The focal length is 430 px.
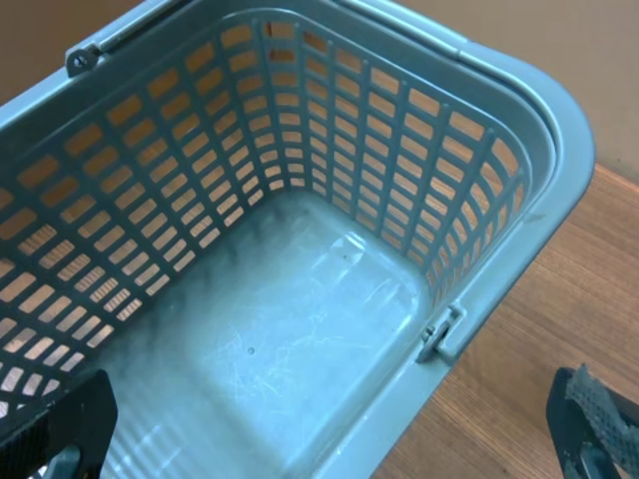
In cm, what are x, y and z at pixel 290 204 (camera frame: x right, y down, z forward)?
(-3.3, -4.2, 51.3)

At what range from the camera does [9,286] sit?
374 mm

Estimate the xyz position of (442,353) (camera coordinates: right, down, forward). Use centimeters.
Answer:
(5.1, 4.7, 17.7)

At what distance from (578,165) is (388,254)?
10.89 inches

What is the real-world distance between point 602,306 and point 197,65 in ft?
1.549

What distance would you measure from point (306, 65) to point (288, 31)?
0.033 m

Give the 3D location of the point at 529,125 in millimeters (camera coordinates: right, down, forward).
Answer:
(121, -66, 244)

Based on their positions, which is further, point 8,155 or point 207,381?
point 207,381

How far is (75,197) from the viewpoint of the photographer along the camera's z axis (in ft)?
1.097

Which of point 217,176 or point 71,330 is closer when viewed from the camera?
point 71,330

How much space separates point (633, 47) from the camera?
437mm

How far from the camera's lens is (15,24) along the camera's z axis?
493 mm

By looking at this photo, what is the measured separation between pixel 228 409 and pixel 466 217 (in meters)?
0.284

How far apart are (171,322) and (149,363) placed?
4.5 centimetres

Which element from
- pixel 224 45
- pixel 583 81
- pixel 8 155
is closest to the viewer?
pixel 8 155

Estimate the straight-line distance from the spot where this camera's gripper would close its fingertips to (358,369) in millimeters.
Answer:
349

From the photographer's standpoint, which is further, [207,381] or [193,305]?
[193,305]

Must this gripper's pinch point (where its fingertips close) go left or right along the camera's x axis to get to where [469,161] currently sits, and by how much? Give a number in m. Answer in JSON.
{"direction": "right", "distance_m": 0.105}

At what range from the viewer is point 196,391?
0.426 m

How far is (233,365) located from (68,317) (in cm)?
16.1

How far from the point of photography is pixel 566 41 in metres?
0.480

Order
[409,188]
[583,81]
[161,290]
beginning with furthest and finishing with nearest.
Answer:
[583,81] > [161,290] > [409,188]

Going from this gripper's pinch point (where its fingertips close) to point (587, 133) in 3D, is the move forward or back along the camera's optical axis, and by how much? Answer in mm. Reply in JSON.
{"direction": "forward", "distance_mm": 124}

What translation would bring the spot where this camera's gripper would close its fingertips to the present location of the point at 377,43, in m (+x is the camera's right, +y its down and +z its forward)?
(0.038, -0.171, 0.205)

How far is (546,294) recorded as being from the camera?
0.469 metres

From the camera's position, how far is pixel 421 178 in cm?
36.1

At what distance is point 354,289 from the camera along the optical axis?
466mm
